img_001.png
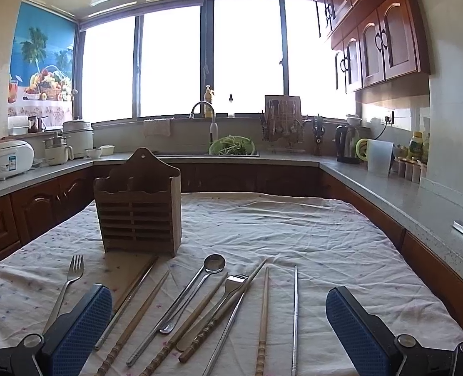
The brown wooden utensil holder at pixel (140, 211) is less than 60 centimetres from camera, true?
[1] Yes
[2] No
[1] Yes
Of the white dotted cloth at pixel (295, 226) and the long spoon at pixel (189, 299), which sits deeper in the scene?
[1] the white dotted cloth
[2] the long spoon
[1] the white dotted cloth
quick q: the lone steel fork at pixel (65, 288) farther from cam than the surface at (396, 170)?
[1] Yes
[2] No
[2] No
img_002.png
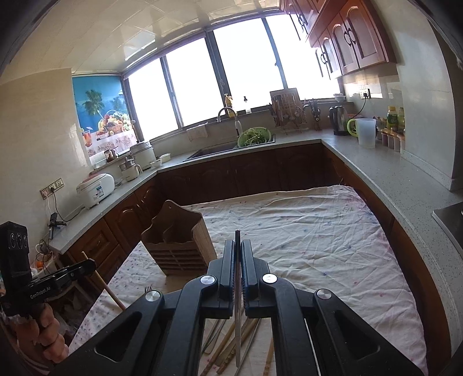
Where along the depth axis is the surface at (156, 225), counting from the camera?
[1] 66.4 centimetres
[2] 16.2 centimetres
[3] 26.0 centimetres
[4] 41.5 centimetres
[4] 41.5 centimetres
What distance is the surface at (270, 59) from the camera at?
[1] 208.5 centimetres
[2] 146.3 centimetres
[2] 146.3 centimetres
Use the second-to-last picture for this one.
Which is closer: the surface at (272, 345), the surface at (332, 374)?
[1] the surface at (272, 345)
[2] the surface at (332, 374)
[2] the surface at (332, 374)
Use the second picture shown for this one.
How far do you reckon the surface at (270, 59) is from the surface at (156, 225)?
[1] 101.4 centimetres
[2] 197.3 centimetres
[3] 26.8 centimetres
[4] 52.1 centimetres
[2] 197.3 centimetres
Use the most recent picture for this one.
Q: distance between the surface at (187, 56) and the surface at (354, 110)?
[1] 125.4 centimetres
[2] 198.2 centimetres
[2] 198.2 centimetres
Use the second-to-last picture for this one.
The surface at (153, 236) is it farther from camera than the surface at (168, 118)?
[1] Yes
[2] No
[2] No
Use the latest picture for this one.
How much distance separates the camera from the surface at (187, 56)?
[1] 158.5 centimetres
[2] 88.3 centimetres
[1] 158.5 centimetres
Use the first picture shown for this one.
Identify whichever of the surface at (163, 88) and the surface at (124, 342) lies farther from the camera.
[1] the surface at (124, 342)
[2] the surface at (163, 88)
[2] the surface at (163, 88)
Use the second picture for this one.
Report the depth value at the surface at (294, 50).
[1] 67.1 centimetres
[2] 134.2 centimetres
[2] 134.2 centimetres
